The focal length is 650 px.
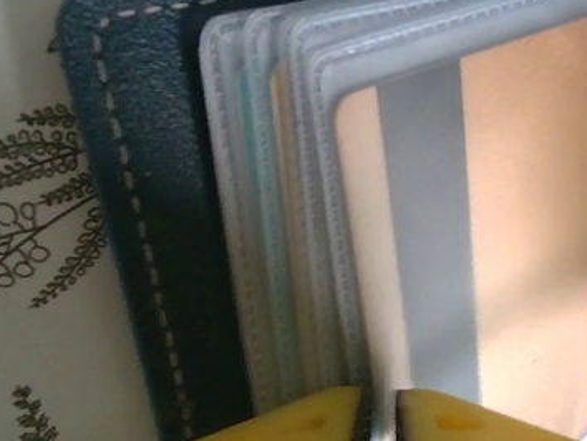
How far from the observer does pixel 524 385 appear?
110 millimetres

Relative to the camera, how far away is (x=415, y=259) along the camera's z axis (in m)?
0.087

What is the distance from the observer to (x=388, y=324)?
89 mm

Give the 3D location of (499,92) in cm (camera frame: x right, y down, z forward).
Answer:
(2.8, -1.8, 8.5)

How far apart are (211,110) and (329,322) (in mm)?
32

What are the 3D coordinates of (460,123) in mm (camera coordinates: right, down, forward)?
(22, -13, 83)

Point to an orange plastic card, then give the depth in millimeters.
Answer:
(531, 213), 96 millimeters

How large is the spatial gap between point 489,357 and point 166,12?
71mm

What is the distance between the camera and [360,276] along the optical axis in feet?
0.272

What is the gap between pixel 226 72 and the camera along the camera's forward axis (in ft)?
0.232

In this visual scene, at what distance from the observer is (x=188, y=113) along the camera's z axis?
0.238ft

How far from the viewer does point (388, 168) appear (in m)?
0.080

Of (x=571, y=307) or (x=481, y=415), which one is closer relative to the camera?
(x=481, y=415)

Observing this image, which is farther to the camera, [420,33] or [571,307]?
[571,307]

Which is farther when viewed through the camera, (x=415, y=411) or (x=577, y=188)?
(x=577, y=188)

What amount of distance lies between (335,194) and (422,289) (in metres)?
0.021

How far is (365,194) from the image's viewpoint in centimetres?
7.9

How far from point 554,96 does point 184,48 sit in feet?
0.177
